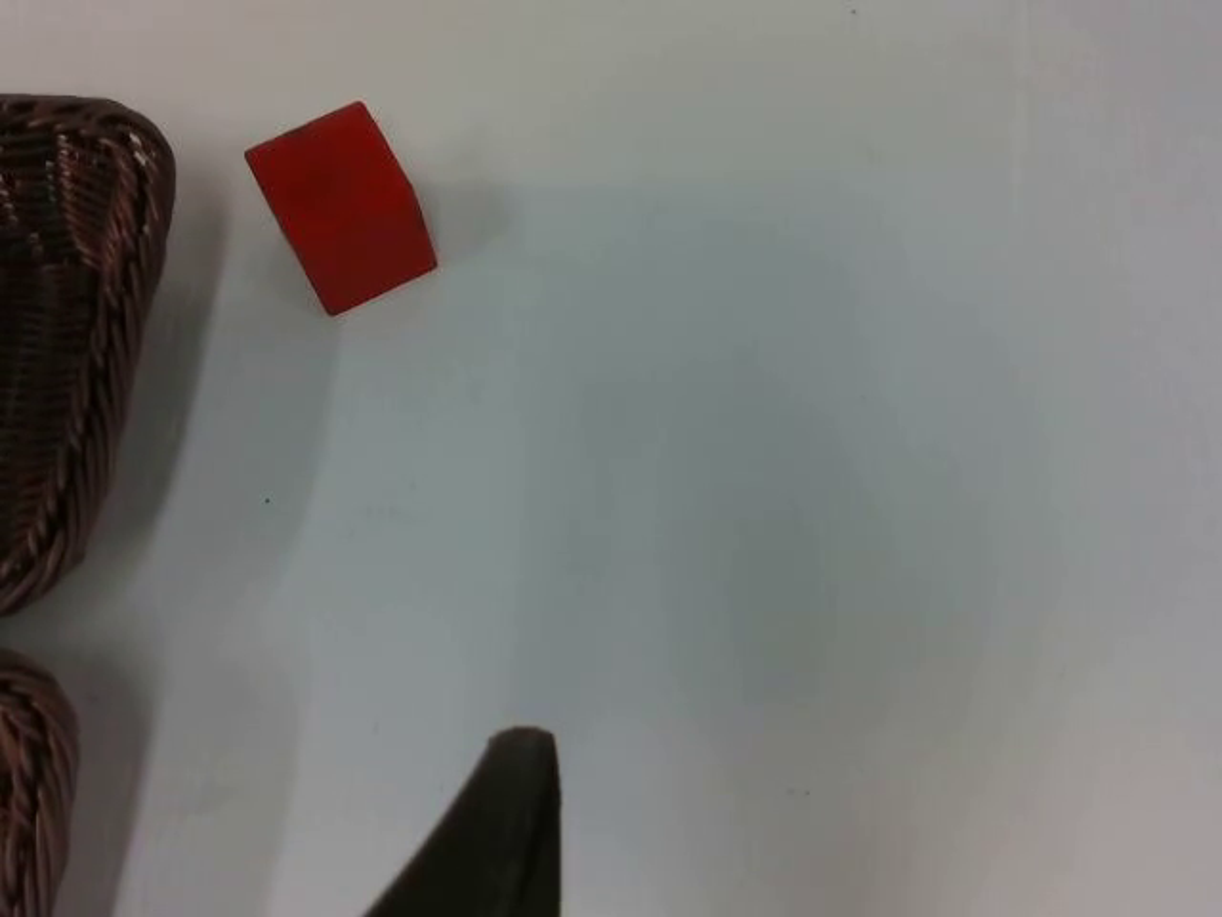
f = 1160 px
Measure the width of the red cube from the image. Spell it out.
five centimetres

